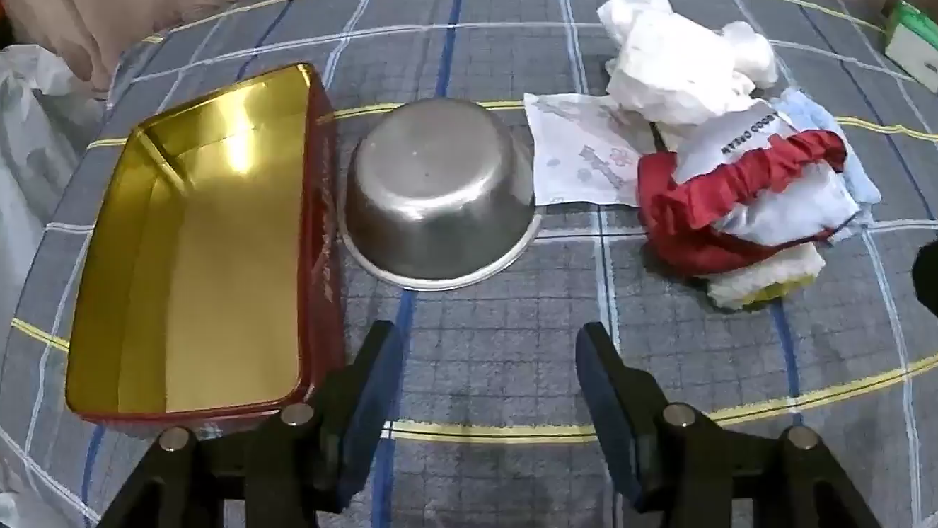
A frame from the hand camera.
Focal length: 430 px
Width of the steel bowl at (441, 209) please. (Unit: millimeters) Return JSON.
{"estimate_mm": 107}
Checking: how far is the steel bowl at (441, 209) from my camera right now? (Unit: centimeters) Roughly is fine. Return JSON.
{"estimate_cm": 21}
